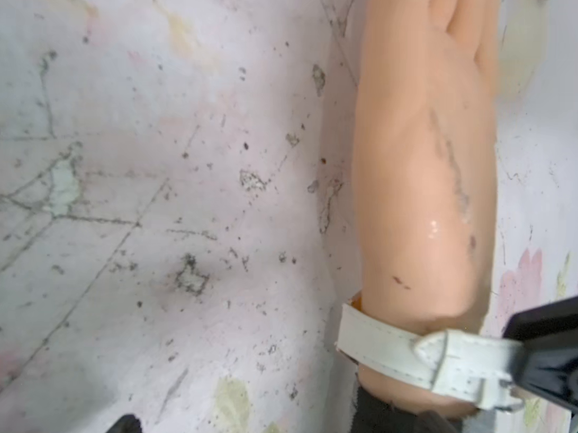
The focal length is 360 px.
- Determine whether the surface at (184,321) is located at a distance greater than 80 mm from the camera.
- Yes.
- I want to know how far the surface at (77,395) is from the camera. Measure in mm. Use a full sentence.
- The z-distance from the camera to the surface at (77,395) is 94 mm.
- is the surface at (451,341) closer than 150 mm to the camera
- Yes.
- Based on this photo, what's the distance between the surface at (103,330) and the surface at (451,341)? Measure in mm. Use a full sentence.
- As the crow flies, the surface at (103,330) to the surface at (451,341) is 100 mm.
